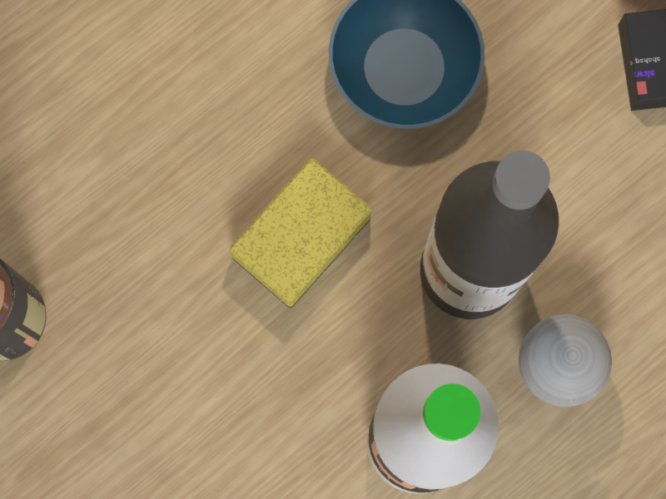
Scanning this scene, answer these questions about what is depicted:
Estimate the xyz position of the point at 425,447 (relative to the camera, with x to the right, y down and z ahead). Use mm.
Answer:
(54, 115, 843)

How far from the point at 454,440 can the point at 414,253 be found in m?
0.330

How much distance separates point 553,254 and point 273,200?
0.216 metres

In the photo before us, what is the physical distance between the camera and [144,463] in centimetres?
106.9

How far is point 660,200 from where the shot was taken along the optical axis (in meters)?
1.107

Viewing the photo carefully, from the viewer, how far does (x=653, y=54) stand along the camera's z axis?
43.30 inches

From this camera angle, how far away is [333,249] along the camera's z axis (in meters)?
1.064

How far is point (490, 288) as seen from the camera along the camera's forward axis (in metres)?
0.944

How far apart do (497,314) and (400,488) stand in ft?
0.504

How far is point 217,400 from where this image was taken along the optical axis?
1.078 metres

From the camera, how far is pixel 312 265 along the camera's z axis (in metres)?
1.062

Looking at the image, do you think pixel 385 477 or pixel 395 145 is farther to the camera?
pixel 395 145

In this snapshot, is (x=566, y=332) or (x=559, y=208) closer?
(x=566, y=332)

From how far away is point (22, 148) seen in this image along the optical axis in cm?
111.3

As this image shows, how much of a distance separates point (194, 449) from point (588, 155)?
14.68 inches

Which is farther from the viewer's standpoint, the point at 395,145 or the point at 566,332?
the point at 395,145

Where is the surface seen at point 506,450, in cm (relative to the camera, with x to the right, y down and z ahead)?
(12.8, 14.8, 107.2)
